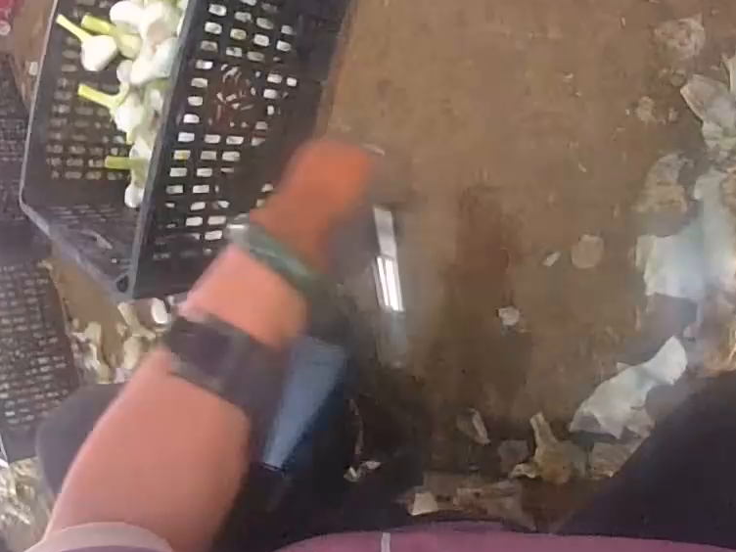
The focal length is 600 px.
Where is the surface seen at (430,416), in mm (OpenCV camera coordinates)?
(71, 165, 689)

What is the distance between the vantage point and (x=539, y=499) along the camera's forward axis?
586 mm

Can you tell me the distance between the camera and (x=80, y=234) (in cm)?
65.4

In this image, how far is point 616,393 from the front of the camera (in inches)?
21.15

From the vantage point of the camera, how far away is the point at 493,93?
573 millimetres

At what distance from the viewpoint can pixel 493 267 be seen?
61.4 centimetres

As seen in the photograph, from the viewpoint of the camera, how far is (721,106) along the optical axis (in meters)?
0.448

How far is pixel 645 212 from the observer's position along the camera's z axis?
0.503 metres

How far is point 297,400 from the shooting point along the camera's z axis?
0.938 ft

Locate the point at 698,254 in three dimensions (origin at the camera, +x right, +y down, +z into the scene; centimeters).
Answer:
(29.6, -1.1, 48.3)

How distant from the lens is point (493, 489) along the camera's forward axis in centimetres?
62.0

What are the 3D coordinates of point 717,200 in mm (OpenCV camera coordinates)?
(300, -56, 453)
